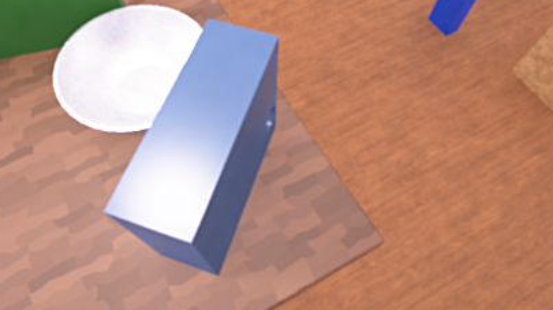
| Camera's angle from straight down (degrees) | 26 |
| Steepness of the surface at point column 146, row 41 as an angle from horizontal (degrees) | 42 |
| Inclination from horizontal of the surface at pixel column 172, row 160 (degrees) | 0 |
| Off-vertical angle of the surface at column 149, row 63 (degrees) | 85 |
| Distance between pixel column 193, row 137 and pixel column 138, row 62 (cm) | 23 |
